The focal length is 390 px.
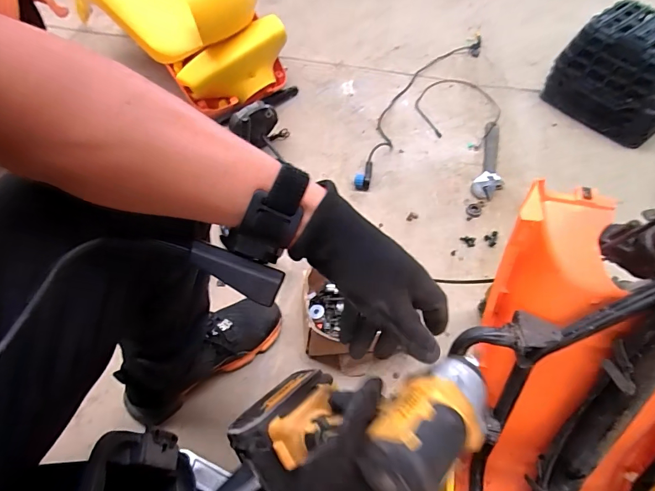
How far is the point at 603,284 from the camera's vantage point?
0.365 m

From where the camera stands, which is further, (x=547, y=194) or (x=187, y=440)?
(x=187, y=440)

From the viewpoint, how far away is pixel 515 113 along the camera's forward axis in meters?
1.099

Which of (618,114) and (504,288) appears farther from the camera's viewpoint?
(618,114)

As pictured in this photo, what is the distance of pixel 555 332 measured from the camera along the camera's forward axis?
37.0 cm

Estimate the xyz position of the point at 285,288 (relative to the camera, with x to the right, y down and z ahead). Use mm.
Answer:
(-81, 84, 772)

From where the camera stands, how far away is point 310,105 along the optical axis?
1.169 m

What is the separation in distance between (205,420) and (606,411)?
54.8cm

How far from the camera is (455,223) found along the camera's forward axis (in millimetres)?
868

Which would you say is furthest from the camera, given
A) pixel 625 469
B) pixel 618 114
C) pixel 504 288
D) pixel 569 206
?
pixel 618 114

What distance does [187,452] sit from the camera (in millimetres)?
584

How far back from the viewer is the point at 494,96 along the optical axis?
1171 mm

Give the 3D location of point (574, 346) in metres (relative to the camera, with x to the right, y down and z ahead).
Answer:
(0.266, 0.108, 0.403)

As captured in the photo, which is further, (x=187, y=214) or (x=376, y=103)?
(x=376, y=103)

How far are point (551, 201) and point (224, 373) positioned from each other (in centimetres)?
55.2

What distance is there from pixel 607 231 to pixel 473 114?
2.671 ft

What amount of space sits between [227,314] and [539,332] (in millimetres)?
479

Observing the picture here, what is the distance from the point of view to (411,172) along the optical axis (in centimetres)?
96.7

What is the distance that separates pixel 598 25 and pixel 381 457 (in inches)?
47.09

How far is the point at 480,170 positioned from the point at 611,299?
2.129 feet

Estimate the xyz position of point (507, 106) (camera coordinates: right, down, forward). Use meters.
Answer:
(0.525, -0.402, 1.125)

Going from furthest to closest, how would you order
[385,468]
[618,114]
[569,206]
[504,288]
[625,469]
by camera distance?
[618,114], [625,469], [504,288], [569,206], [385,468]

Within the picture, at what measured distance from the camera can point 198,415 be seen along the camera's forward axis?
24.74 inches
